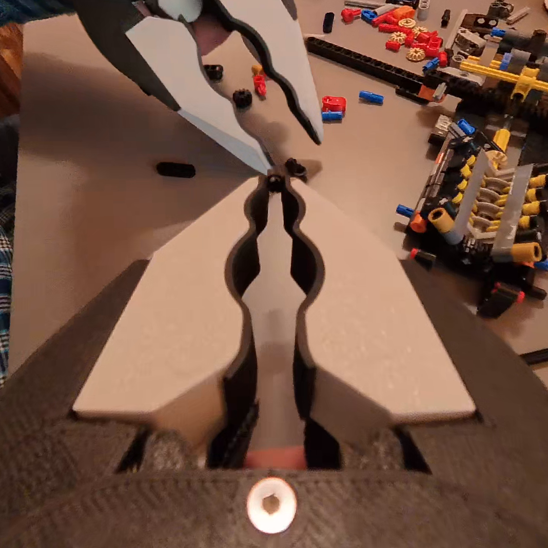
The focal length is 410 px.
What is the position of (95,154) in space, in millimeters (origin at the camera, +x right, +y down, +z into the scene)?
(-113, -78, 254)

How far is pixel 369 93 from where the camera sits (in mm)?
252

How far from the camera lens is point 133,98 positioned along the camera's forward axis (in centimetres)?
27.9

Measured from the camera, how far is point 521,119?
0.23 m

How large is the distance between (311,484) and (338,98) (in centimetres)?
24.1

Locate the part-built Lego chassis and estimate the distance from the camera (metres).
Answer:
(493, 207), 0.183 metres

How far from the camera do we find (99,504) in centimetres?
5.4

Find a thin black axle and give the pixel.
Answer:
(273,182)

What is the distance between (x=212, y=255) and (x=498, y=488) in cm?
6.6

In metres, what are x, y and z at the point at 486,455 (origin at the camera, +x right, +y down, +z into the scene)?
(0.030, 0.025, 0.062)

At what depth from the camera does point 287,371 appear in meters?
0.18

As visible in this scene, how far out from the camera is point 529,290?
0.18m

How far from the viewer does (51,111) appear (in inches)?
11.01

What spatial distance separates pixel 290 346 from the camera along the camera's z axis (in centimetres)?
18.6
